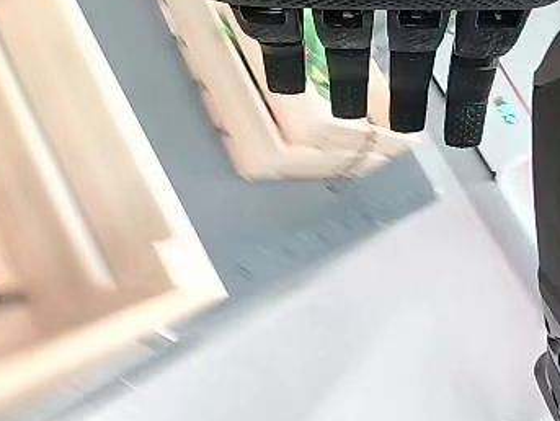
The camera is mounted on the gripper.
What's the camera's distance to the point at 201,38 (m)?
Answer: About 0.60 m.
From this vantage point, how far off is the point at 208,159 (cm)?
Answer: It's 57 cm away.
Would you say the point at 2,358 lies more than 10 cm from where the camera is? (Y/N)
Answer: Y.
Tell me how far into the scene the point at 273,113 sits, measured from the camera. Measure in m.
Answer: Depth: 0.56 m.
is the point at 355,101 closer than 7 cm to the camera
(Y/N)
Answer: N.
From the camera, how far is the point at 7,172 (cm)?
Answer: The depth is 35 cm.
